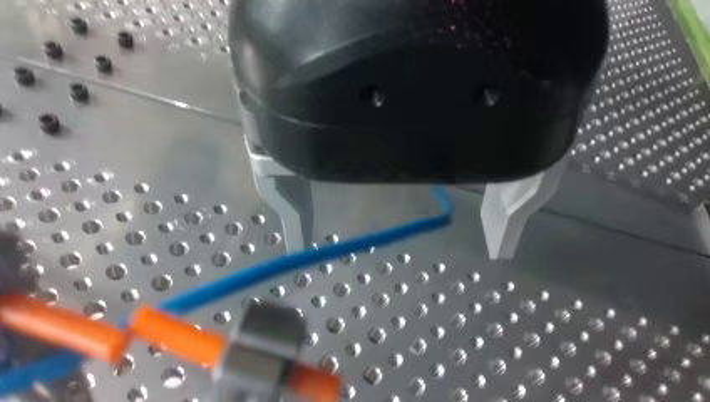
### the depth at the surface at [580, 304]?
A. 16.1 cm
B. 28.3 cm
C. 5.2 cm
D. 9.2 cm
B.

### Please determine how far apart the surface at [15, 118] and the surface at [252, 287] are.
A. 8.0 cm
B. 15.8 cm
B.

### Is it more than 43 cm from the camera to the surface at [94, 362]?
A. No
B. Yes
A.

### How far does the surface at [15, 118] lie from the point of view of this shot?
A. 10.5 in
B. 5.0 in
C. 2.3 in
A.

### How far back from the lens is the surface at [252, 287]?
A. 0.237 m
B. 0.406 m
A.

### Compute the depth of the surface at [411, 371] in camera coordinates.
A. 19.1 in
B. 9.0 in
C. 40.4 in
B.

